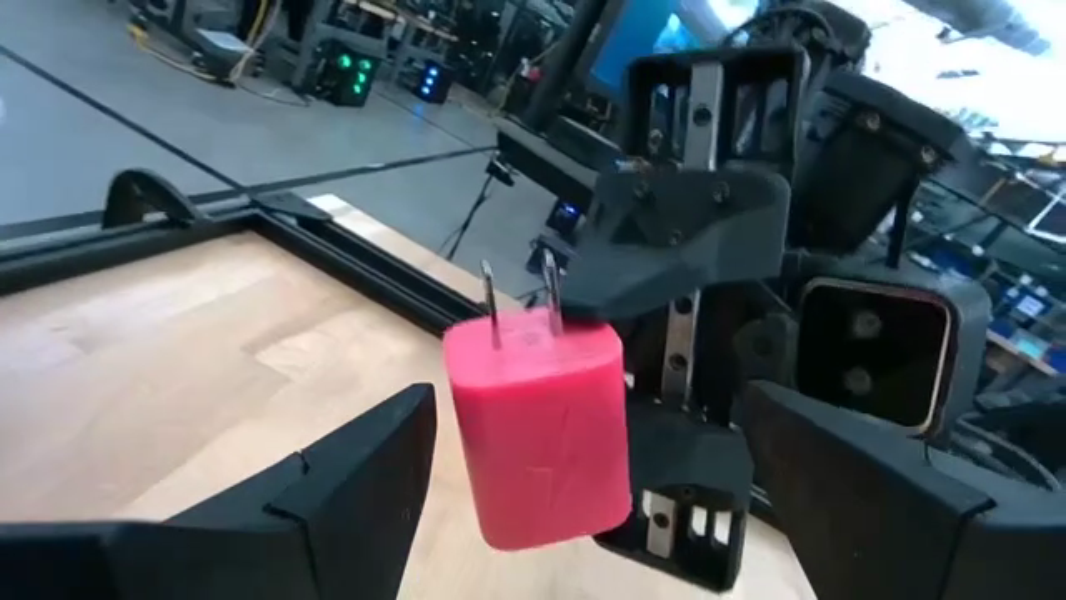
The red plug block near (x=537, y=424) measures 3.3 cm across.
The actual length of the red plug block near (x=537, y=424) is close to 4.9 cm.
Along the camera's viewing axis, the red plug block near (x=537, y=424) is 9.9 cm out.
